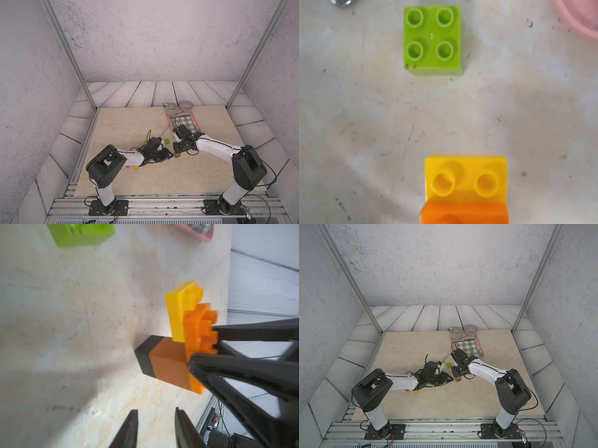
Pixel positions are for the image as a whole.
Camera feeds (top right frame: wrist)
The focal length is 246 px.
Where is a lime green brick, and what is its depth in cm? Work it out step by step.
Pixel: (434, 38)
Edges: (403, 40), (461, 40)
Size in the image = 461 - 403 = 58 px
True size ≈ 3.2 cm
Depth = focal length × true size / size in the image = 246 × 3.2 / 58 = 13.6 cm
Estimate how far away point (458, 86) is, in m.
0.15
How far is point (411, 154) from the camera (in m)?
0.16
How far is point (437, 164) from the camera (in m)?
0.09
